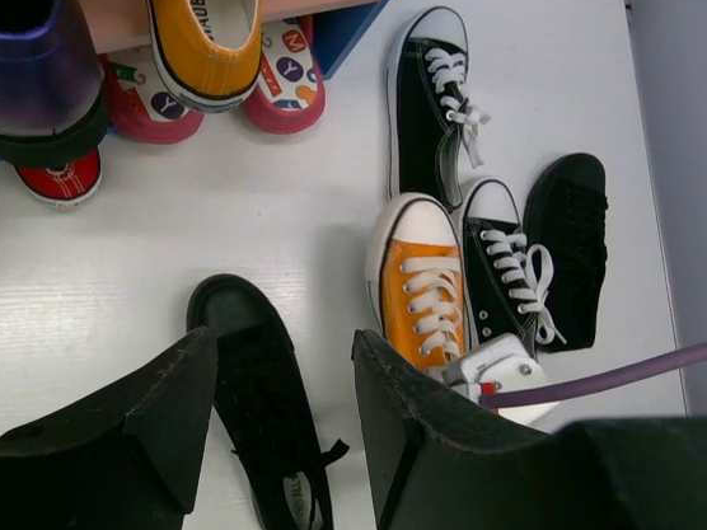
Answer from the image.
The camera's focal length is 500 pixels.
- which way does the black canvas sneaker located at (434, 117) move in the image to get to the orange shoe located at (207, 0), up or down?
- up
- To place the black canvas sneaker at the orange shoe, which direction across the image would it travel, left or right?
- left
- From where the camera sits, is the black canvas sneaker closer or farther than the orange shoe?
- farther
